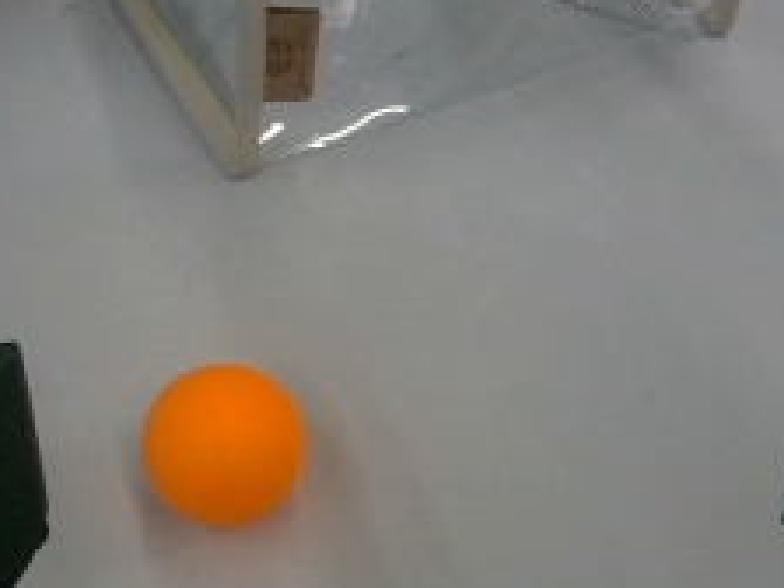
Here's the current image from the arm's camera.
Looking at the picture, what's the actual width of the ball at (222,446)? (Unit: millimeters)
around 39 millimeters
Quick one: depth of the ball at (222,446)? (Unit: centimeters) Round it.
around 18 centimeters
